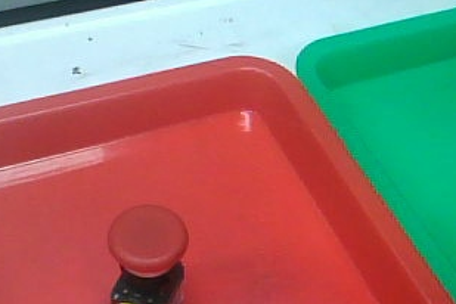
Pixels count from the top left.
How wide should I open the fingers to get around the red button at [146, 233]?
3.7 centimetres.
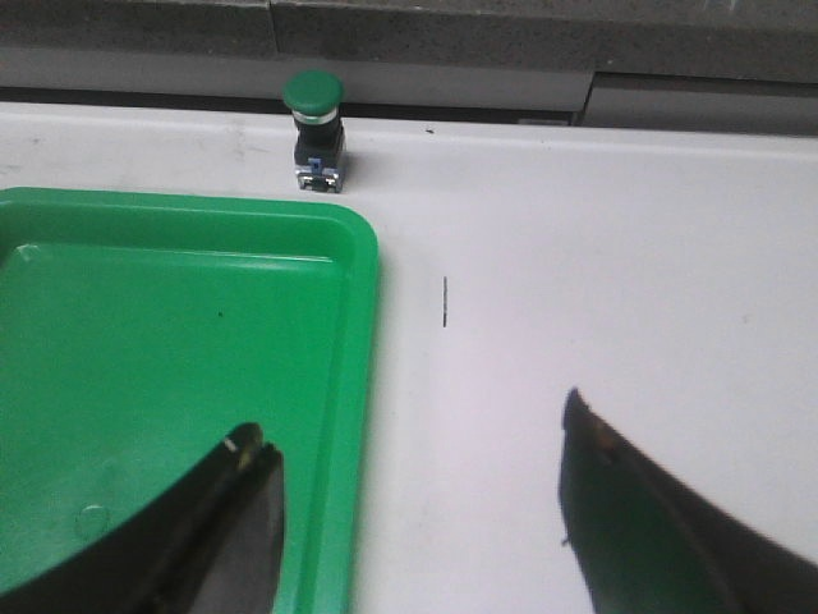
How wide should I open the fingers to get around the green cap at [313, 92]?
3.6 centimetres.
